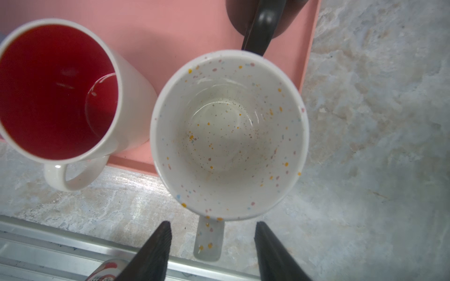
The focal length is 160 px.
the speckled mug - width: 8.9 cm
